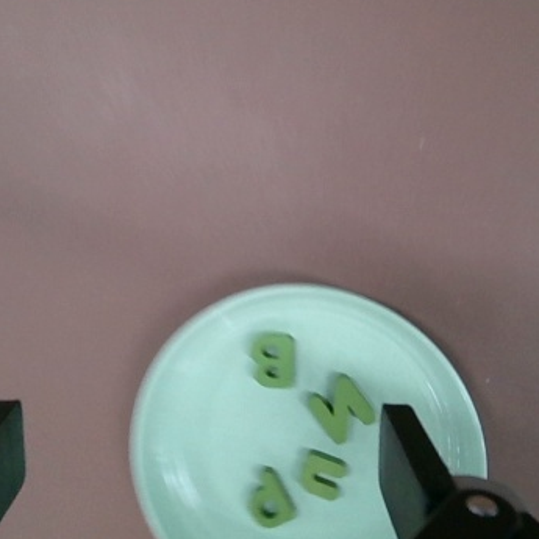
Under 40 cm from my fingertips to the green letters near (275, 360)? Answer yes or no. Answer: yes
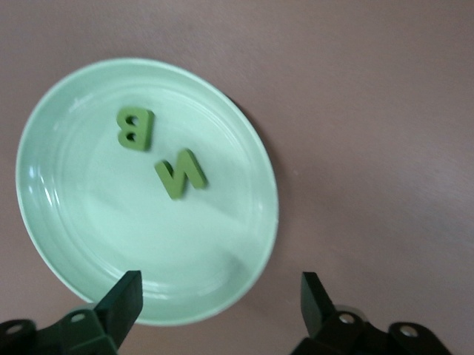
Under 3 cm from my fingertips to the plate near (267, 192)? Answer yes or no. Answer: no
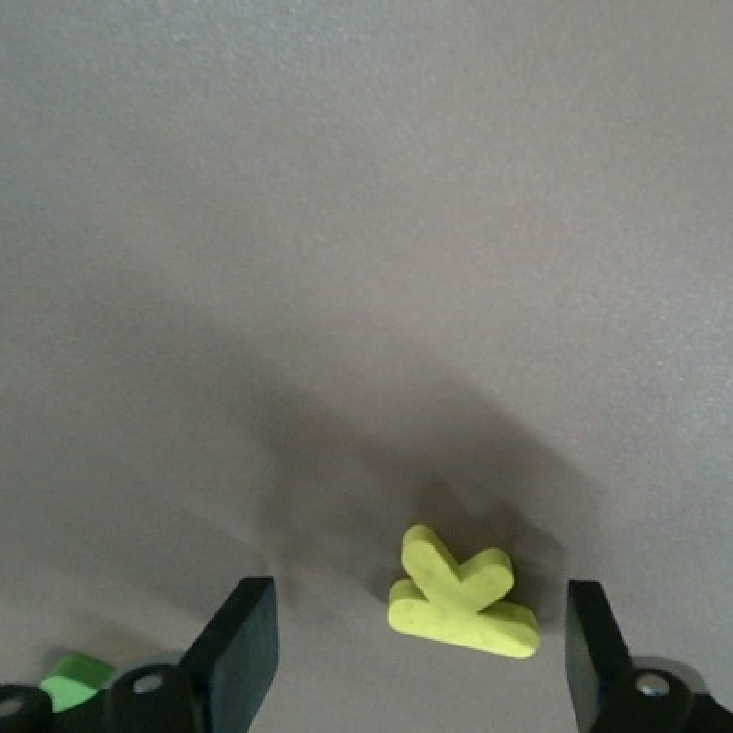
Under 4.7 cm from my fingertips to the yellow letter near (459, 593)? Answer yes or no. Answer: yes
